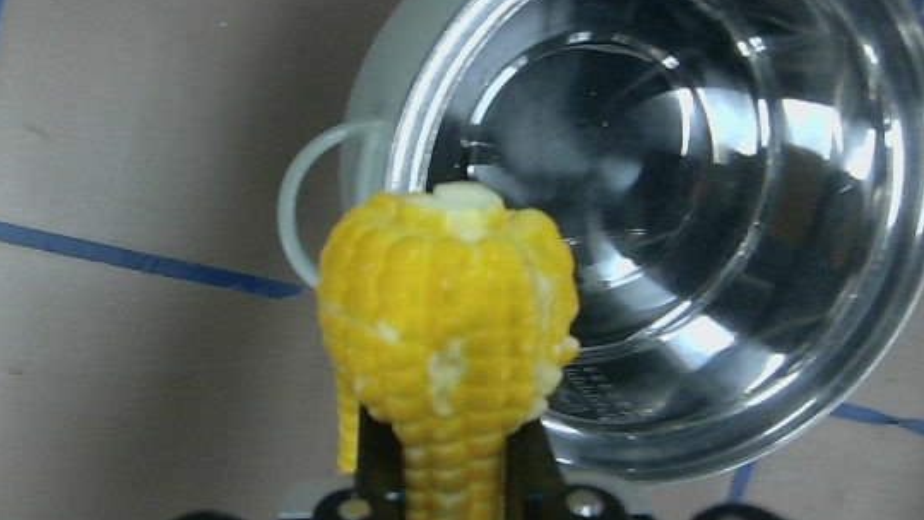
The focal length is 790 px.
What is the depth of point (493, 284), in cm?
13.1
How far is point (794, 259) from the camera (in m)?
0.379
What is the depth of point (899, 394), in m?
0.504
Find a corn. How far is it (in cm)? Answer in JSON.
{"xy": [444, 286], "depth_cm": 12.9}
